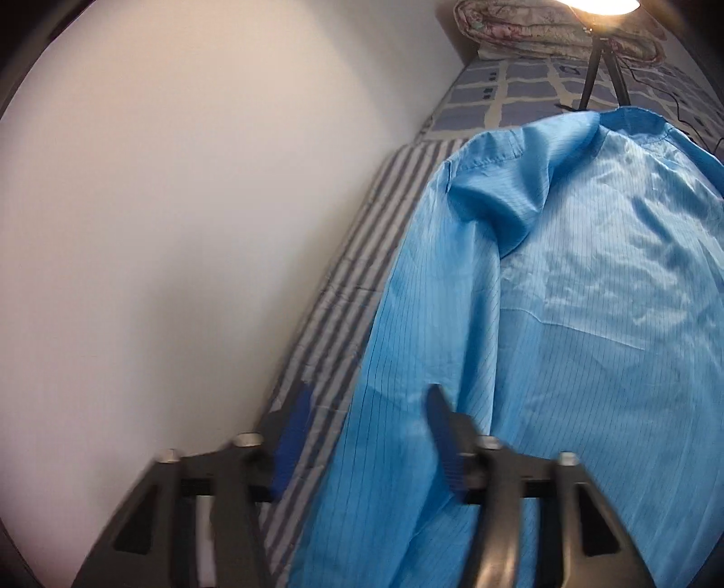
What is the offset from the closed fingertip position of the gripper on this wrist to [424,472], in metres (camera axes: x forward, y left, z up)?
(0.009, -0.039, -0.057)

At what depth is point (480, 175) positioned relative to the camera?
8.20 inches

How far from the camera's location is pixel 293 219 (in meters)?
0.307

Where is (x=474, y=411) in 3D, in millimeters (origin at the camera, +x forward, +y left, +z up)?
(158, -76, -64)

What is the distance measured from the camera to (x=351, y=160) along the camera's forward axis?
1.145ft

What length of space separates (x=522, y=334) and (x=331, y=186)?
0.928 ft

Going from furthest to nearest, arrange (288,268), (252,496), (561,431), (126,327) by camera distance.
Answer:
(288,268), (126,327), (561,431), (252,496)

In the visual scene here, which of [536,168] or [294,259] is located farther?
[294,259]

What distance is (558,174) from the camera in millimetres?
206

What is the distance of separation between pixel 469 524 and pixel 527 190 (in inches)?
10.57

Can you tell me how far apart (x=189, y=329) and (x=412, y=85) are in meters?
0.542

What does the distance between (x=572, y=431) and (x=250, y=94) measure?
393 millimetres

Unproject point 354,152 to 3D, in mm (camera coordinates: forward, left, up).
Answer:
(347, 1, 219)

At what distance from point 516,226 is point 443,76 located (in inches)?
21.57

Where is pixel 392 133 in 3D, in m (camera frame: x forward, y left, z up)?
(0.392, -0.061, 0.290)

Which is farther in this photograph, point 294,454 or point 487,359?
point 487,359

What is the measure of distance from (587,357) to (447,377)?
0.104m

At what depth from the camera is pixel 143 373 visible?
0.207 m

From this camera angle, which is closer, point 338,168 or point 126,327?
point 126,327

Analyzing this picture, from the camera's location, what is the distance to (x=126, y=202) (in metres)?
0.160

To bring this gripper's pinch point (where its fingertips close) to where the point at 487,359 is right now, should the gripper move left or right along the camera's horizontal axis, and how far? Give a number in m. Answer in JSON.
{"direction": "right", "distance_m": 0.086}

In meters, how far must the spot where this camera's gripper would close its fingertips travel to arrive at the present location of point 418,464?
0.063

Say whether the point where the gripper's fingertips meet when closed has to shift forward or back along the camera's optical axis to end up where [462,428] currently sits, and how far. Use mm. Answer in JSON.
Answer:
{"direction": "back", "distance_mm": 47}

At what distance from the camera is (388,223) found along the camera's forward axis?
32.1 cm

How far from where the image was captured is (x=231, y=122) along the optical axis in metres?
0.208

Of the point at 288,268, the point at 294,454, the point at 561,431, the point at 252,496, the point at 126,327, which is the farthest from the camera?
the point at 288,268

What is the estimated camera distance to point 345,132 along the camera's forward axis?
323mm
